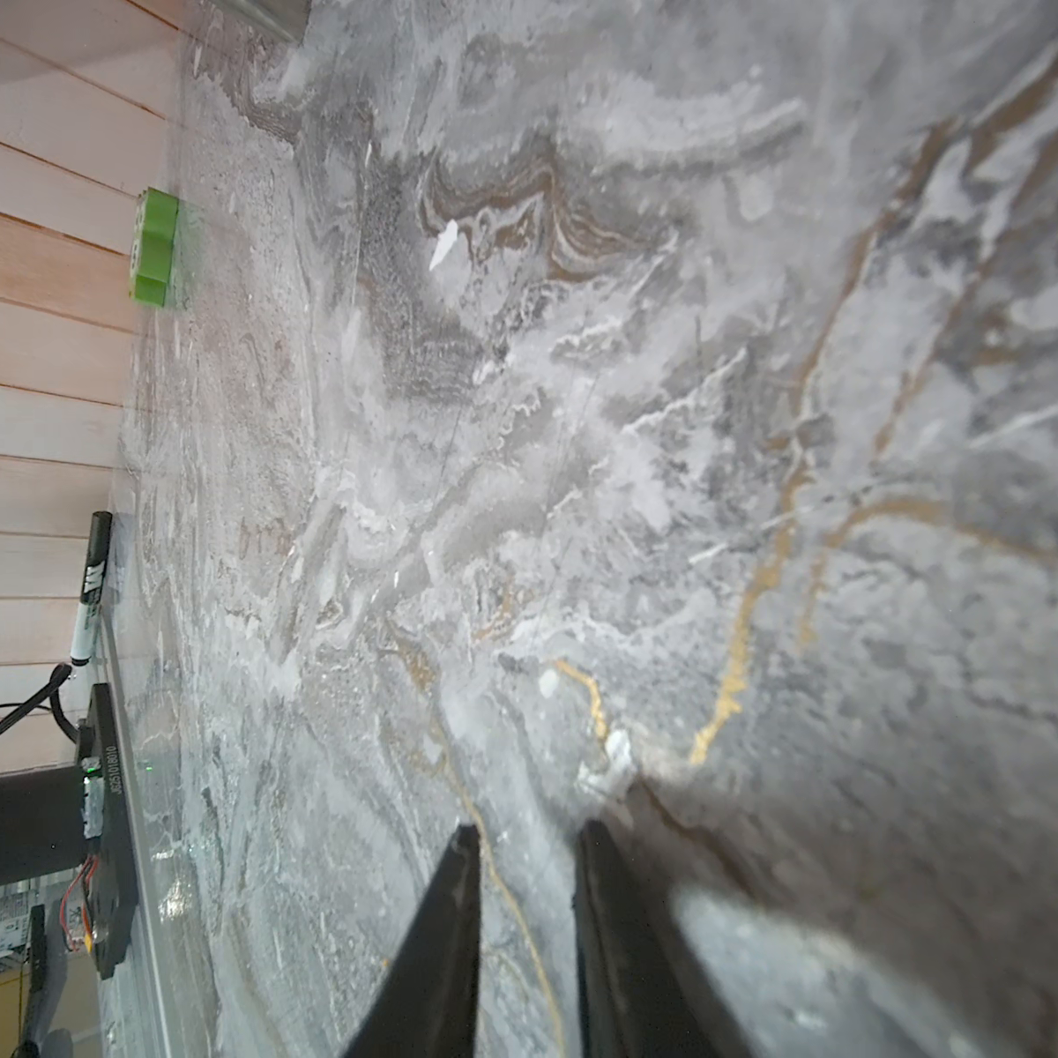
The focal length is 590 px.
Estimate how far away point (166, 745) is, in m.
0.321
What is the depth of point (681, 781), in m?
0.088
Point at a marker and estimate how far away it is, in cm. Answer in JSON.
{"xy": [102, 516], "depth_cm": 52.5}
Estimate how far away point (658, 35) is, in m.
0.101
